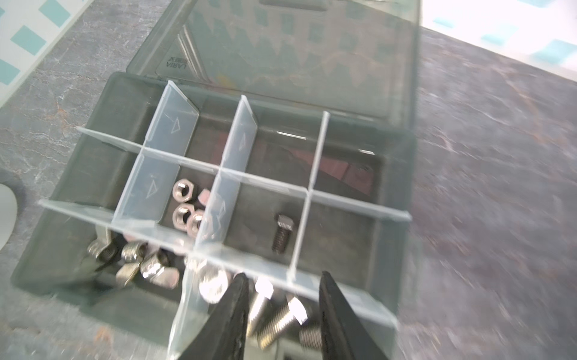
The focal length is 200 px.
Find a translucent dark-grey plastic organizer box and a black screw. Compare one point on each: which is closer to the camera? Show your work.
Translucent dark-grey plastic organizer box: at (233, 64), depth ≈ 25.0 cm
Black screw: at (285, 223), depth ≈ 18.3 cm
Compare the depths: 18.3 < 25.0
Answer: black screw
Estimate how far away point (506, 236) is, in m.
0.184
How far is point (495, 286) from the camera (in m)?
0.176
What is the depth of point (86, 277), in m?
0.193
